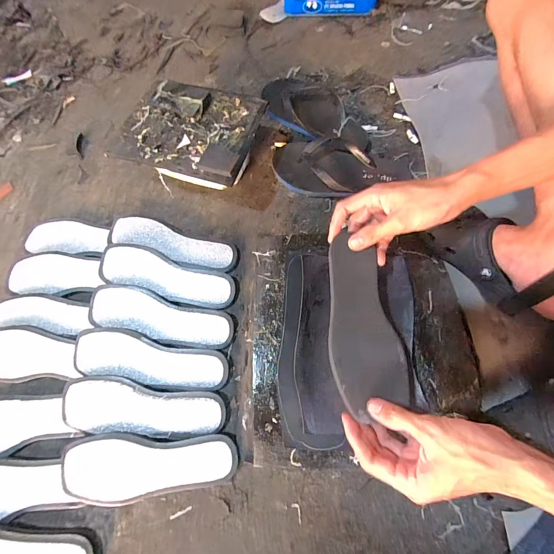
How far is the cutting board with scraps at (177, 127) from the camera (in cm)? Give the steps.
Endpoints: (126, 119), (248, 161)
Physical size ≈ 21.8 cm
Size in the image = sqrt((248 - 126)^2 + (161 - 119)^2) = 129 px
Focal length ≈ 300 px
Distance from the camera = focal length * physical size / size in the image = 300 * 21.8 / 129 = 50.7 cm
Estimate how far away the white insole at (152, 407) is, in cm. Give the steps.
Endpoints: (62, 403), (226, 413)
Physical size ≈ 24.1 cm
Size in the image = sqrt((226 - 62)^2 + (413 - 403)^2) = 164 px
Distance from the camera = focal length * physical size / size in the image = 300 * 24.1 / 164 = 44.1 cm
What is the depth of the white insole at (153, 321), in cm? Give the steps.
Endpoints: (91, 300), (233, 337)
Physical size ≈ 23.6 cm
Size in the image = sqrt((233 - 91)^2 + (337 - 300)^2) = 147 px
Distance from the camera = focal length * physical size / size in the image = 300 * 23.6 / 147 = 48.2 cm
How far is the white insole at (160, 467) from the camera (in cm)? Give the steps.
Endpoints: (60, 470), (236, 470)
Physical size ≈ 24.2 cm
Size in the image = 236 - 60 = 176 px
Distance from the camera = focal length * physical size / size in the image = 300 * 24.2 / 176 = 41.2 cm
